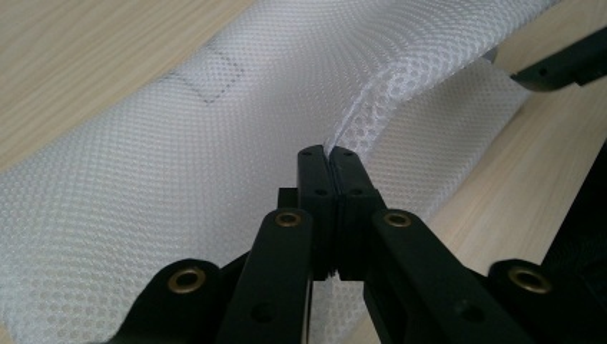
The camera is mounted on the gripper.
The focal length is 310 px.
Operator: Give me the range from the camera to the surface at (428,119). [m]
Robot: The surface at (428,119) sits about 0.211 m away.
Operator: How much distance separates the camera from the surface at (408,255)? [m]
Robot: Maybe 0.064 m.
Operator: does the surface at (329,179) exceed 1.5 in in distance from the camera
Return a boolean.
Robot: True
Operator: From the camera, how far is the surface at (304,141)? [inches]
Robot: Its depth is about 7.1 in.
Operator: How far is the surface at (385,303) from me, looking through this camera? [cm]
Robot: Maybe 7.2 cm.
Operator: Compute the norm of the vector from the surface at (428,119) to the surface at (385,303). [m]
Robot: ~0.167 m
